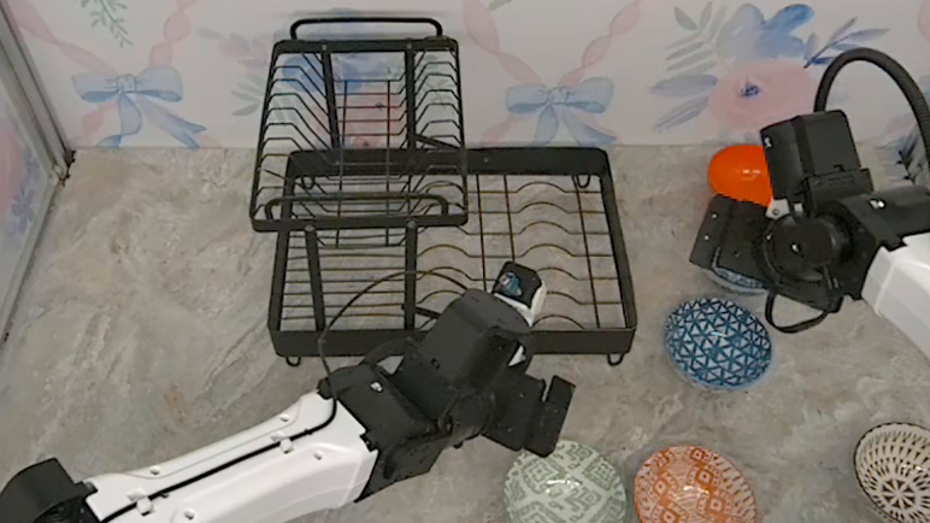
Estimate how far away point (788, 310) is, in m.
1.07
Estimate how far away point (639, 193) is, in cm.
118.5
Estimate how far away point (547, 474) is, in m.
0.91
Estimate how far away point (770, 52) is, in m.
1.14
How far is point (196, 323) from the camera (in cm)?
105.8
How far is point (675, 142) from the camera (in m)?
1.23
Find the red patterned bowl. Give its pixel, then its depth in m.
(695, 506), 0.904 m
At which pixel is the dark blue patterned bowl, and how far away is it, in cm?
(716, 345), 102.2 cm
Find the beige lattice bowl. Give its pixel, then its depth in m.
(901, 469), 0.924 m
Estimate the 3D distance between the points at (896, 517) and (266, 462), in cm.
68.3
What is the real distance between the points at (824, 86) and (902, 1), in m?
0.44
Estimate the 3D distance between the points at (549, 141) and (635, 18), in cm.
22.2
